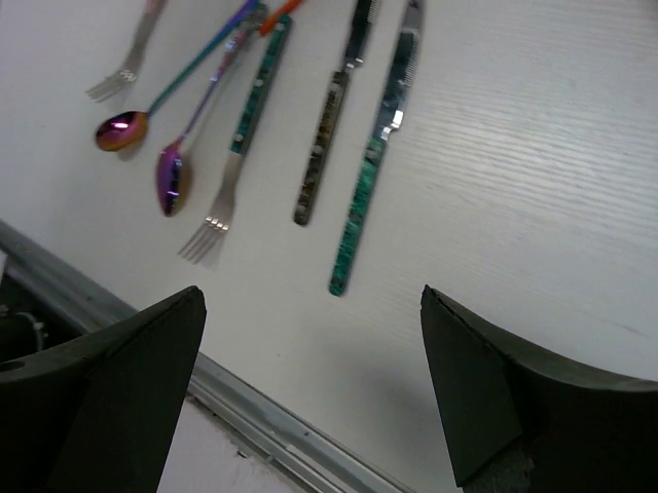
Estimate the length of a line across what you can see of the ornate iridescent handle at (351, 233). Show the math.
Physical size ≈ 11.6 cm
Opposite edges: (334, 295), (378, 138)
Size in the image = √((378 - 334)² + (295 - 138)²) = 163 px
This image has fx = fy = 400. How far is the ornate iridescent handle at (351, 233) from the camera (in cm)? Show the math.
Distance = focal length · physical size / size in the image = 400 · 11.6 / 163 = 28.5 cm
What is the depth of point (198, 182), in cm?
36.0
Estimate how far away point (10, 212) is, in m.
0.51
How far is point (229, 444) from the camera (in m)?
0.34
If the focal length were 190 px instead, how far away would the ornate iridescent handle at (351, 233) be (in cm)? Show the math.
Distance = focal length · physical size / size in the image = 190 · 11.6 / 163 = 13.5 cm
